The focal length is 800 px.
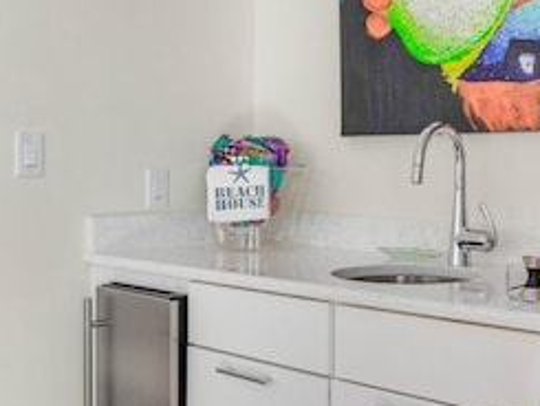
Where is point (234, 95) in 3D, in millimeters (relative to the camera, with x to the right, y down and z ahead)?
(-113, -364, 2738)

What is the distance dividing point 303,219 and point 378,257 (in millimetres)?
419

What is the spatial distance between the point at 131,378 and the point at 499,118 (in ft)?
3.91

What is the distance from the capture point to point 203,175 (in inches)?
104

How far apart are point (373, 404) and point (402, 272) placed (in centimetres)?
60

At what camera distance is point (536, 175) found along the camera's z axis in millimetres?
2003

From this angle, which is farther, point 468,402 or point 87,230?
point 87,230

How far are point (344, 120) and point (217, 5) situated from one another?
61 cm

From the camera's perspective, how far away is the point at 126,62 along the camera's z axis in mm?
2447

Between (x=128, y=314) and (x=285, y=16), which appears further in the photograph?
(x=285, y=16)

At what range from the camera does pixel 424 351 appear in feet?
4.88

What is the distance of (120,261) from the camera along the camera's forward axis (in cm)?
225

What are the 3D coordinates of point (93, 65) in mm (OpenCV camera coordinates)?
(-497, -398, 2372)

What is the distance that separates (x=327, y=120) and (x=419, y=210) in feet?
1.54

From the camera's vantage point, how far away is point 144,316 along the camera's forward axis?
2.12 metres

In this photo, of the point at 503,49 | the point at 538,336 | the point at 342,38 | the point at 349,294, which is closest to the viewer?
the point at 538,336

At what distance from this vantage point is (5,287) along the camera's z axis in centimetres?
221

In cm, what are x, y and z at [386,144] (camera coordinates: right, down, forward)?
(36, -18, 239)

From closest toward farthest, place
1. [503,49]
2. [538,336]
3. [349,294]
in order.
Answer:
[538,336] < [349,294] < [503,49]

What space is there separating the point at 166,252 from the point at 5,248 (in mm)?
427

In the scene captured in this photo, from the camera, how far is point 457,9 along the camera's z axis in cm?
214

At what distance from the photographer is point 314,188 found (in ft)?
8.61

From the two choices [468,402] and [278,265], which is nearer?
[468,402]
